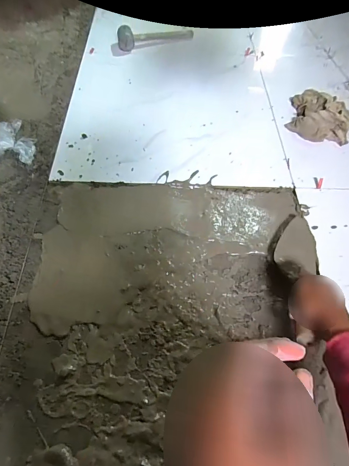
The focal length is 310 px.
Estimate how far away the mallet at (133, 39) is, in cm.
109.1
